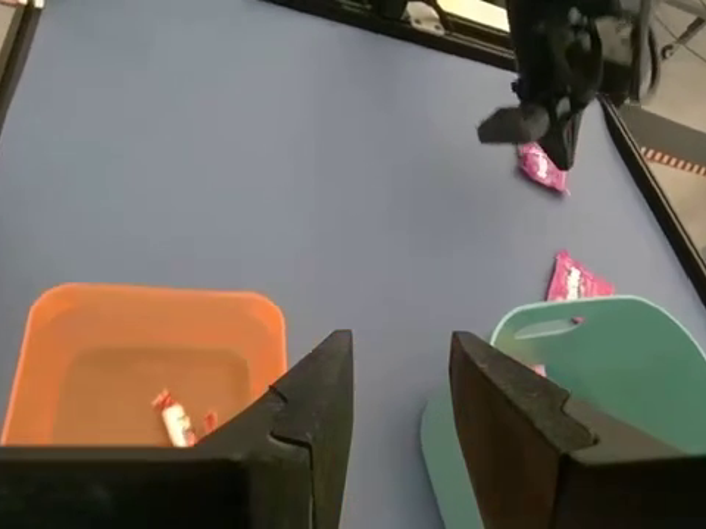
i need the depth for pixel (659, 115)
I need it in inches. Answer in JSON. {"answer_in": 116.4}
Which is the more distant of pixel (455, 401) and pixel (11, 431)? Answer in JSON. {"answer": "pixel (11, 431)"}
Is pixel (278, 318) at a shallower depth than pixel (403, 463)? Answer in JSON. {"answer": true}
